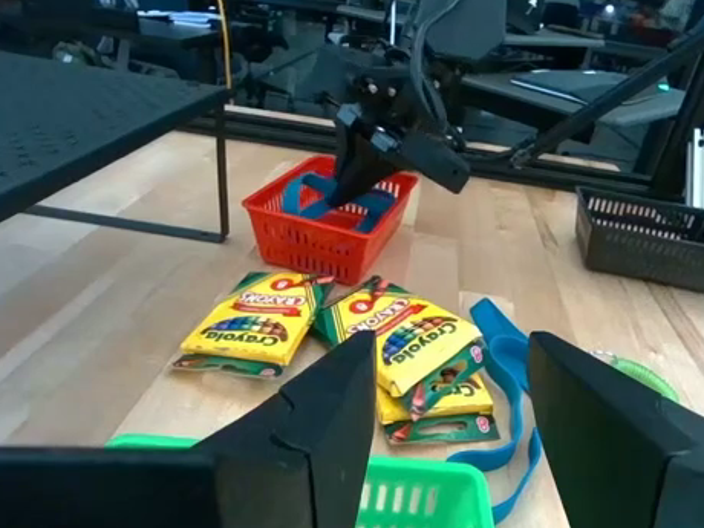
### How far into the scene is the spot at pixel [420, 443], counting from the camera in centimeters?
26.5 centimetres

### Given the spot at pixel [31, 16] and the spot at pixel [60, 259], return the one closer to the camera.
the spot at pixel [60, 259]

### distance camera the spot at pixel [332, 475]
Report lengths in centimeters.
6.8 centimetres

